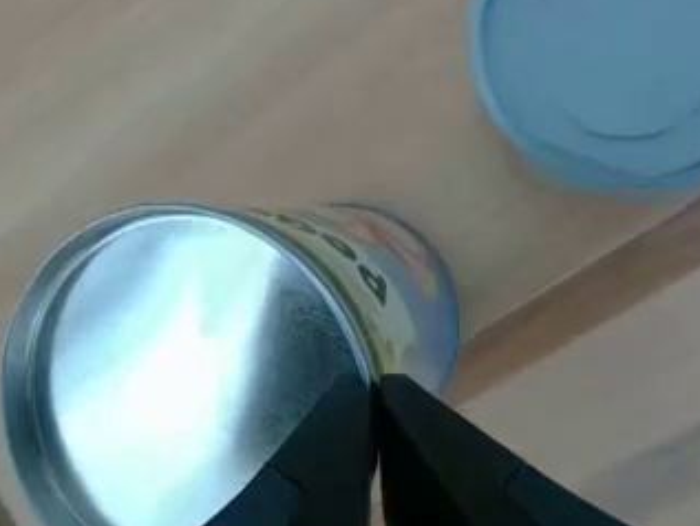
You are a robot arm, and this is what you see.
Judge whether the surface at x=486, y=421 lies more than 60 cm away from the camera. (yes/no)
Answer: No.
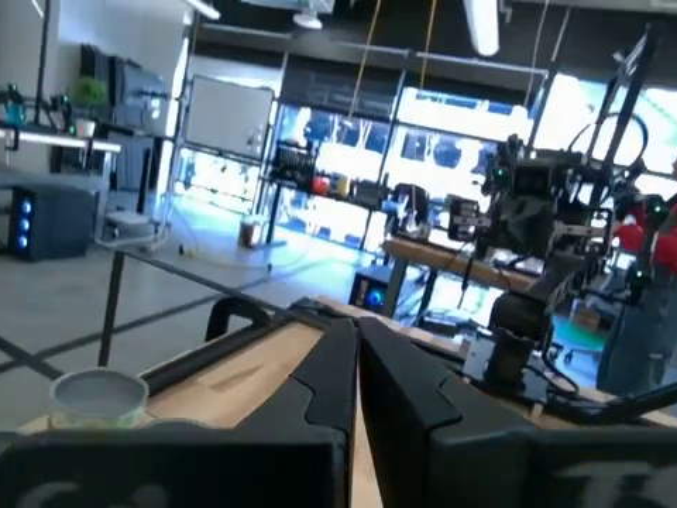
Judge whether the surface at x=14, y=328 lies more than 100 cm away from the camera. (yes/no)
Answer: Yes.
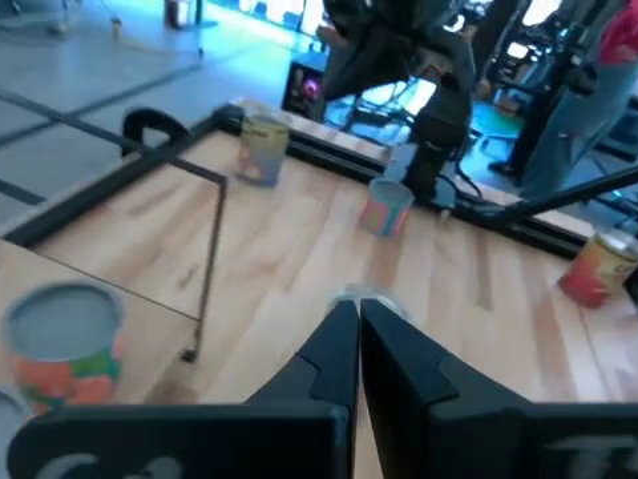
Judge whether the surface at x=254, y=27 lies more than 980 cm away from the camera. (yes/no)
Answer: No.
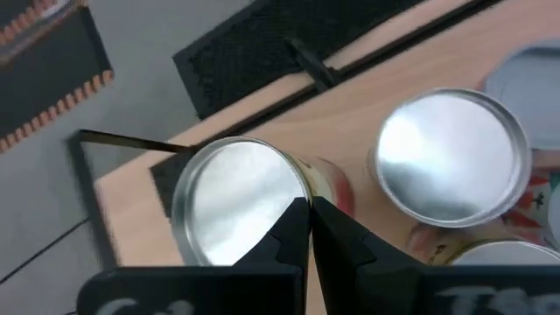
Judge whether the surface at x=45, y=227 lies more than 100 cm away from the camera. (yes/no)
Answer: Yes.
